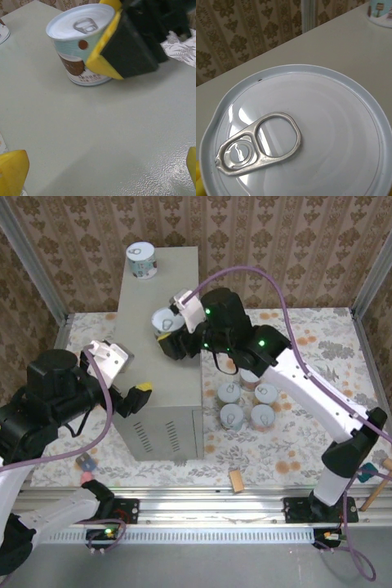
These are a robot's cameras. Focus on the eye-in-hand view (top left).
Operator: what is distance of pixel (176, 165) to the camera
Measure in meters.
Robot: 0.121 metres.
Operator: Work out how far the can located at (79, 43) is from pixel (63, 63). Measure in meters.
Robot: 0.041 metres.
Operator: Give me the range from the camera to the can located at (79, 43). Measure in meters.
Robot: 0.152 metres.
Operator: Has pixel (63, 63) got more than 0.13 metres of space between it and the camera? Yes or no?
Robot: Yes.
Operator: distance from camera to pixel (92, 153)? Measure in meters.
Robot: 0.144 metres.
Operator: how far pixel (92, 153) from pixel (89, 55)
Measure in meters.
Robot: 0.096 metres.
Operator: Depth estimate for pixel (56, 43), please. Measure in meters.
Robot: 0.161 metres.
